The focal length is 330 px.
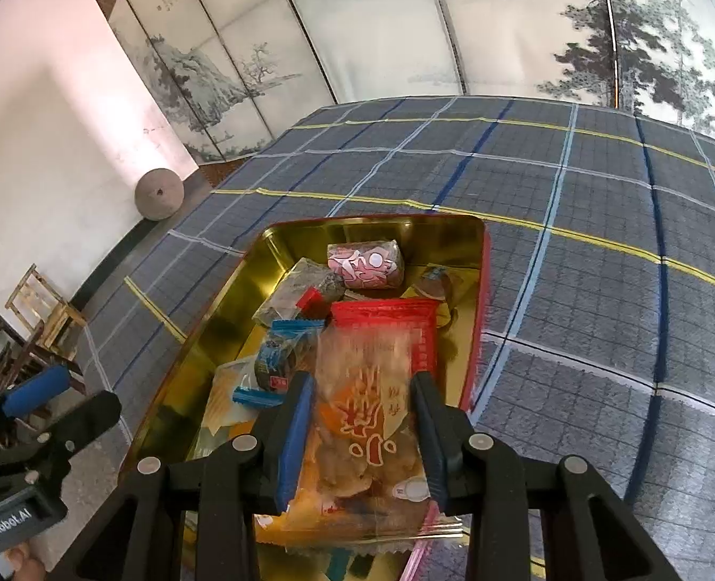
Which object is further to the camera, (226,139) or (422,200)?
(226,139)

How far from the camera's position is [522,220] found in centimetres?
24.0

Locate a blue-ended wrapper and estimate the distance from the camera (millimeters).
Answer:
[283, 350], 175 millimeters

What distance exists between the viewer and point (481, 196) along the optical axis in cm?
27.7

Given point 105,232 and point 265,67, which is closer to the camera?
point 265,67

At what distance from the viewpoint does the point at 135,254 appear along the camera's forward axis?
234.8cm

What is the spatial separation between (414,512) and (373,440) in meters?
0.032

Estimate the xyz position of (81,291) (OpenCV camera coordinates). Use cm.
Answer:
(-242.0, -0.6, 212.0)

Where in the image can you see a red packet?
(395,318)

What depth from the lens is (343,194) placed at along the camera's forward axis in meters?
0.354

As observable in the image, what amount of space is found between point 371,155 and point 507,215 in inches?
8.66

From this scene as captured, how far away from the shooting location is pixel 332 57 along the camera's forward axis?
37.89 inches

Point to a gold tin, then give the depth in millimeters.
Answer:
[235, 318], 236 millimeters

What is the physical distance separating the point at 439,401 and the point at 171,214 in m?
3.014

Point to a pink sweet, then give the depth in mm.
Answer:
(363,265), 218 mm

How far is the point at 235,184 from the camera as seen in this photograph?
1.671 ft

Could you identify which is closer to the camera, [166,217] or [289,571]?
[289,571]

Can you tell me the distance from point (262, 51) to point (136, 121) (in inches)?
76.14

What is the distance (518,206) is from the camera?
0.828 feet

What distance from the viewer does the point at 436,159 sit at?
0.344 m

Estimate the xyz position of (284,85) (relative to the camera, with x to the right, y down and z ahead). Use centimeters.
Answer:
(-30.9, -86.5, 116.3)

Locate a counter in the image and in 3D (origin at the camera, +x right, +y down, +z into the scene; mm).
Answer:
(602, 265), at (174, -19, 185)
